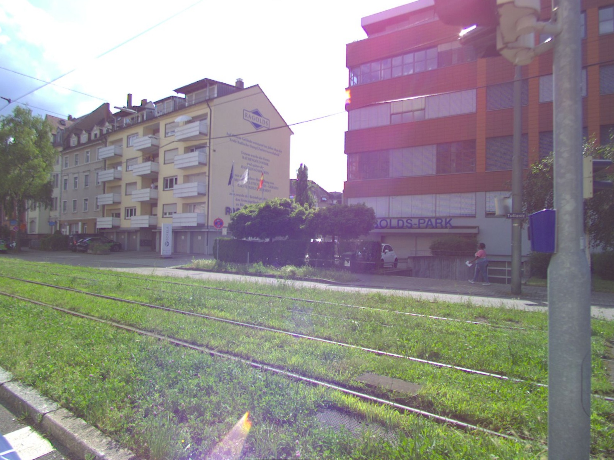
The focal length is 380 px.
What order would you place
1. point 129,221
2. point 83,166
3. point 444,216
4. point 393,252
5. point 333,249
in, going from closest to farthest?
point 333,249 → point 393,252 → point 444,216 → point 129,221 → point 83,166

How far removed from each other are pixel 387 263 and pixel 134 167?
32.3 m

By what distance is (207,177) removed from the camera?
118 feet

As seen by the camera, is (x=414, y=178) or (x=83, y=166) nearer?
(x=414, y=178)

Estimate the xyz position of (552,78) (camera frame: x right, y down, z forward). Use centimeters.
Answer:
(111, -67, 183)

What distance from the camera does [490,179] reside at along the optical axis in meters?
31.6

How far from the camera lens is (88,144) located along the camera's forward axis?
50.3 m

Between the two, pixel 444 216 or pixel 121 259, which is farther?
pixel 444 216

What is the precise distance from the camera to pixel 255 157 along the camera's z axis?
40660 mm

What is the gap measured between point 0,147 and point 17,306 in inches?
1579

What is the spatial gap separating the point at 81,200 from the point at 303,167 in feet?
102

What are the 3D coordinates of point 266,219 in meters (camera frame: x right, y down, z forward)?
(-2.47, -0.61, 22.77)

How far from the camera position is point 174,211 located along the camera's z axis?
38.7 m

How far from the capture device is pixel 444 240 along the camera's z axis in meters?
28.2

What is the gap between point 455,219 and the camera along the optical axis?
3278 cm

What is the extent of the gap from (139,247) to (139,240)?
83 centimetres

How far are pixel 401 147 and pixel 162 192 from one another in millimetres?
24569

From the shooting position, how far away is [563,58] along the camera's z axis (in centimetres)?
188

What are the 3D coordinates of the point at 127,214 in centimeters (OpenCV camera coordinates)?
(-2160, -186, 4456)

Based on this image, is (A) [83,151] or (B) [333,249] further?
(A) [83,151]

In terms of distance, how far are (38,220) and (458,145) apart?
57.8 metres

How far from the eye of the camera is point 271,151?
43.0 m

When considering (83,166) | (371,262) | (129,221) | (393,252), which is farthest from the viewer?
(83,166)
